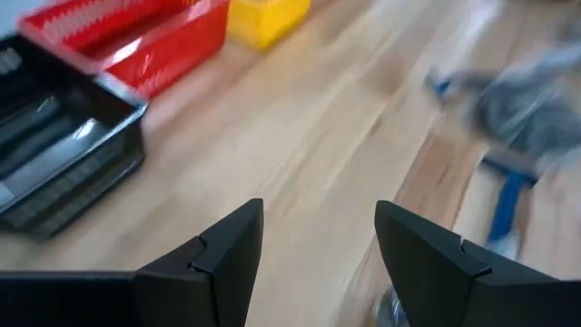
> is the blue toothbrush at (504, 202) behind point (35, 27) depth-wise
no
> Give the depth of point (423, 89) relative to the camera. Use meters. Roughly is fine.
0.29 m
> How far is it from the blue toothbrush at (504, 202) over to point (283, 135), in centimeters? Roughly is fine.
17 cm
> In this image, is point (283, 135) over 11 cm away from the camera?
yes
